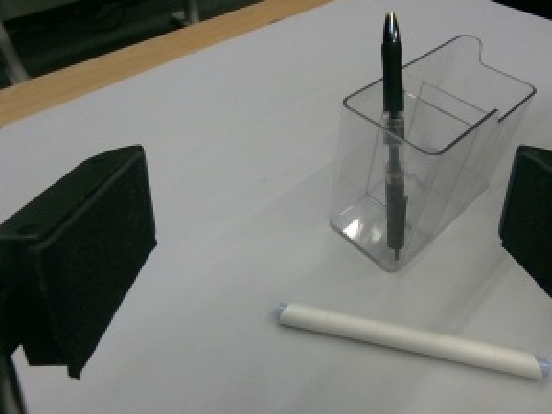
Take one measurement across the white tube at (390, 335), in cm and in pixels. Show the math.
Real size ≈ 15.0 cm
Edge pixels: (278, 311), (549, 369)
Size in the image = √((549 - 278)² + (369 - 311)²) = 277 px
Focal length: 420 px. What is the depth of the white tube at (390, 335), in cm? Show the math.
Depth = focal length · real size / size in the image = 420 · 15.0 / 277 = 22.7 cm
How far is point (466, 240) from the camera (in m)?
0.29
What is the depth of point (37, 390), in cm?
21.6
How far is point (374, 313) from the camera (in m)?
0.25
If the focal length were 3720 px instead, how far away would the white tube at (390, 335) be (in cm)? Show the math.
Depth = focal length · real size / size in the image = 3720 · 15.0 / 277 = 201.4 cm
